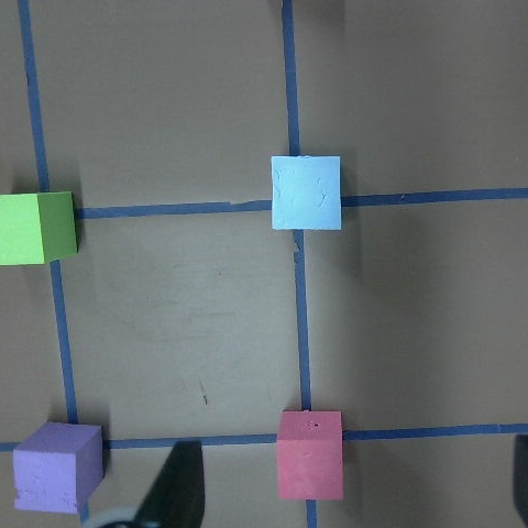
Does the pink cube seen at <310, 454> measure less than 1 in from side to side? No.
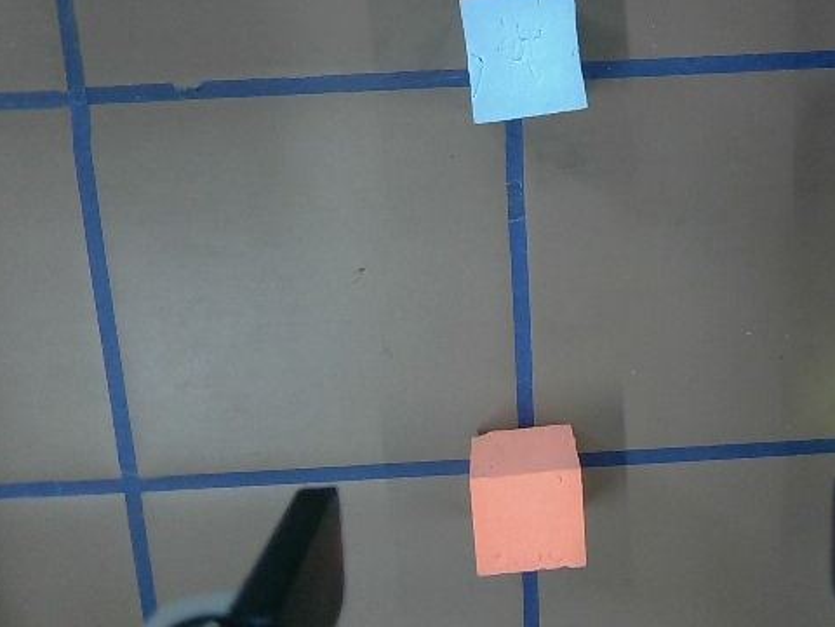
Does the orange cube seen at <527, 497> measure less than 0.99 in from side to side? No.
